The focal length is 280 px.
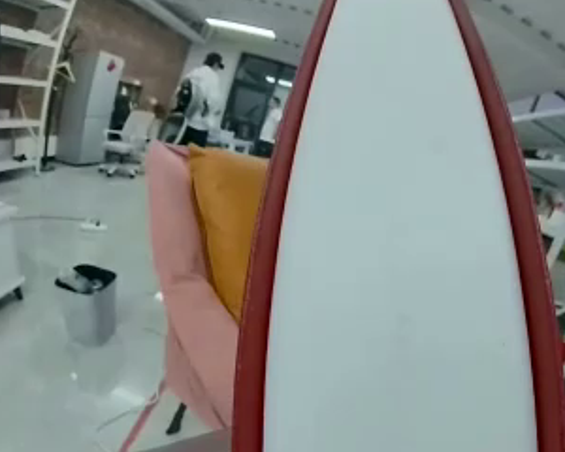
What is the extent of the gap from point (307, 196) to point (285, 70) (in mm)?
5781

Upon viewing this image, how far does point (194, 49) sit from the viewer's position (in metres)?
5.525

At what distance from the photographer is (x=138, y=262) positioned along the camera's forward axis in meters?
1.887

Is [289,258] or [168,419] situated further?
[168,419]

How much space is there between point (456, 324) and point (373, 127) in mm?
55

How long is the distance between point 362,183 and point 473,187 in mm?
27

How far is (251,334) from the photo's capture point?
0.062 metres

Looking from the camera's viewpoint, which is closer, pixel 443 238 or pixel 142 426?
pixel 443 238

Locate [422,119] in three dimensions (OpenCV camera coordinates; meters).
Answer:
(0.035, -0.030, 0.069)

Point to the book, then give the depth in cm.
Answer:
[396, 264], 5.6 cm

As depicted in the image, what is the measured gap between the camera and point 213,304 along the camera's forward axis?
1.864 feet

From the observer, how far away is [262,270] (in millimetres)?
68

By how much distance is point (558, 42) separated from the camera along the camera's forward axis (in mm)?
1740

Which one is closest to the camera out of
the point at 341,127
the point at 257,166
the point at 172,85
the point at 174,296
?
the point at 341,127

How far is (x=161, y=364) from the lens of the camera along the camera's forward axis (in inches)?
44.74

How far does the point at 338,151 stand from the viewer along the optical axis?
0.074 metres

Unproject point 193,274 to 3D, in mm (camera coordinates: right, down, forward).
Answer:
(-179, 90, 585)

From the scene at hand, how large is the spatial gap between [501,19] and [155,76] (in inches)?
200.99
